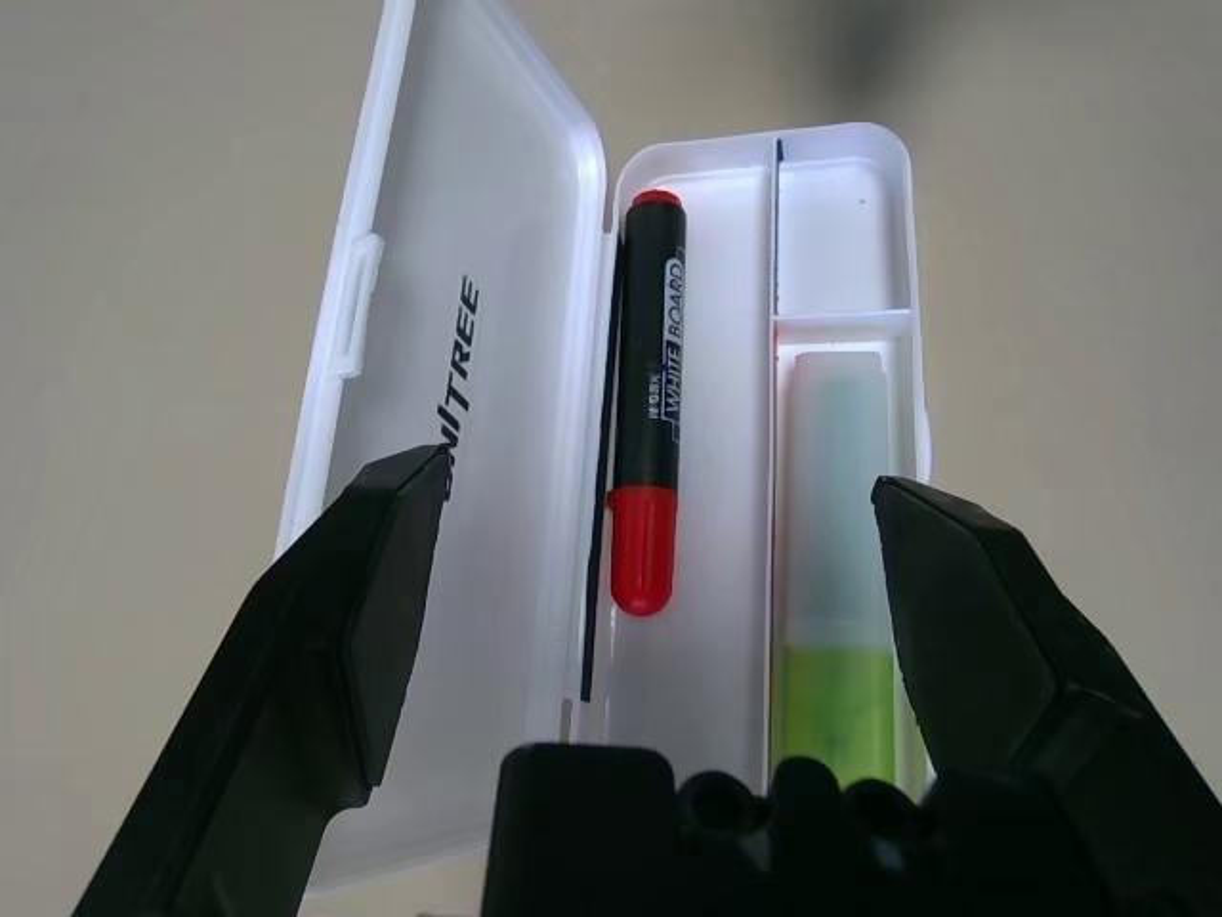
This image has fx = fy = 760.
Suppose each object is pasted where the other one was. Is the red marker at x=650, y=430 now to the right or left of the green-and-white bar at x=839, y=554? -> right
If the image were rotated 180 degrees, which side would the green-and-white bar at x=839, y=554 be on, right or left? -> left
